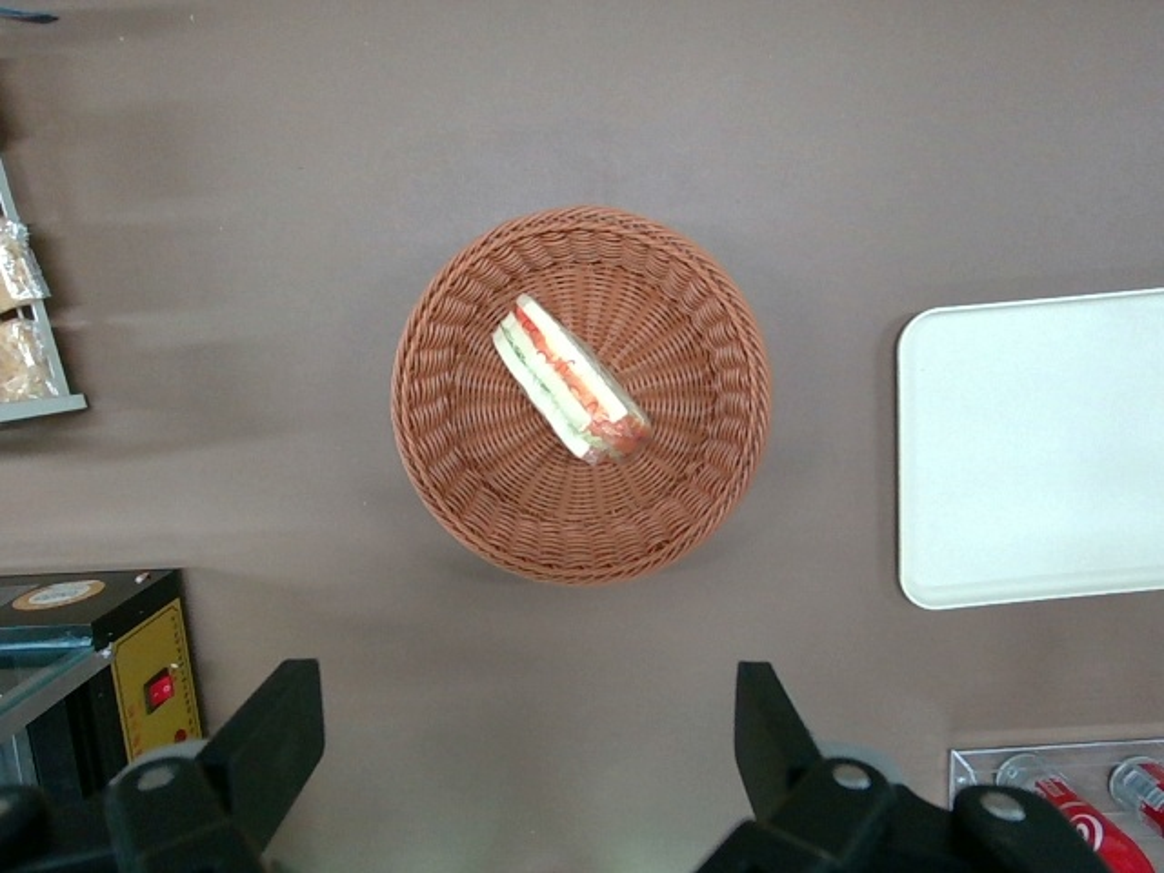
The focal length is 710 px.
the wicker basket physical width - 0.292m
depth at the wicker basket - 0.578m
